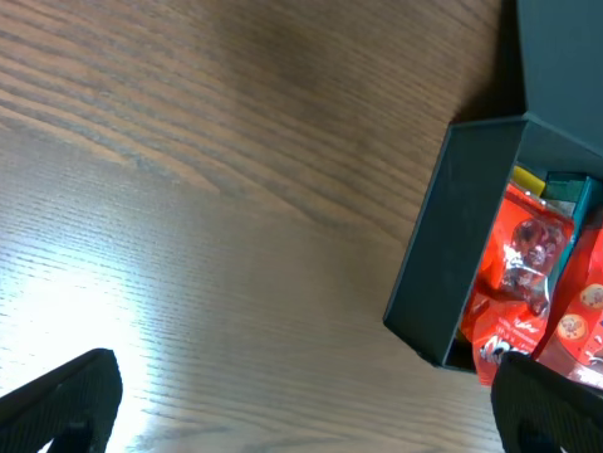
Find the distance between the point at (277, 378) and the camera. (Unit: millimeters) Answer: 339 mm
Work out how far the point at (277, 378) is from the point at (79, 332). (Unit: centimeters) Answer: 15.5 cm
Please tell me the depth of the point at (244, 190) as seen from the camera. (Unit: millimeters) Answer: 306 mm
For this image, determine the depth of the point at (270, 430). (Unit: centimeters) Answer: 34.6 cm
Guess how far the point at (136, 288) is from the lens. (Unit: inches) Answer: 11.6 in
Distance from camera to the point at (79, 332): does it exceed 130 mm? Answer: Yes
